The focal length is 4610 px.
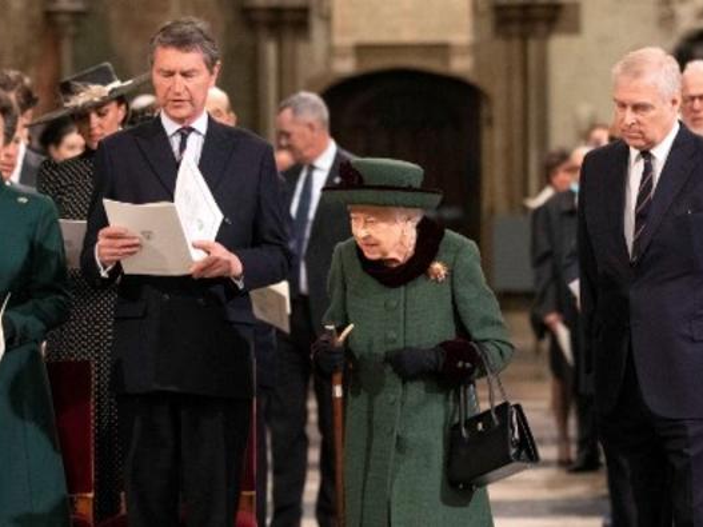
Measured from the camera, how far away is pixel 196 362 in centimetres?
1360

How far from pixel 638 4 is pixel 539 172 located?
5.41 ft

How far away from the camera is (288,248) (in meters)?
14.2

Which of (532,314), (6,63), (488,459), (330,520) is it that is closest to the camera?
(488,459)

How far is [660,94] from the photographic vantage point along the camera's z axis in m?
14.0

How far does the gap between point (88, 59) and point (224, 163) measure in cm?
2533

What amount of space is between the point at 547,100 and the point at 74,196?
76.2 feet

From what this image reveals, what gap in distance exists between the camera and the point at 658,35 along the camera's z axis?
128ft

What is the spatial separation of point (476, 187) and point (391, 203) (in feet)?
85.8

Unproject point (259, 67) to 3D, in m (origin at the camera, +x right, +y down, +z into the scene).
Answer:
(-0.78, -1.67, 39.22)

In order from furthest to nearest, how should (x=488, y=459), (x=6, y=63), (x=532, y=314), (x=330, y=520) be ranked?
(x=6, y=63)
(x=532, y=314)
(x=330, y=520)
(x=488, y=459)

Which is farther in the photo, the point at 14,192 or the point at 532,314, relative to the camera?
the point at 532,314

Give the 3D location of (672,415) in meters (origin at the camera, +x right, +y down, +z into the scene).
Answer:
(0.98, 0.46, 13.98)

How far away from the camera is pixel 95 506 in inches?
618

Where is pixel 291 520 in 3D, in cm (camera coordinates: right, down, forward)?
(-25, 107, 1925)

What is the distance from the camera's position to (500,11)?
39.0m

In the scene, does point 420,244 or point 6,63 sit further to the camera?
point 6,63

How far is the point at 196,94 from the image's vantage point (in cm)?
1377

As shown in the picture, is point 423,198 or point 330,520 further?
point 330,520

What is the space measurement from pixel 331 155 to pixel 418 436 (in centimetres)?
668

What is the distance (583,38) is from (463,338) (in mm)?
25447

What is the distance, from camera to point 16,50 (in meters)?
38.7

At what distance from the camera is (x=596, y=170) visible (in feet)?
47.8
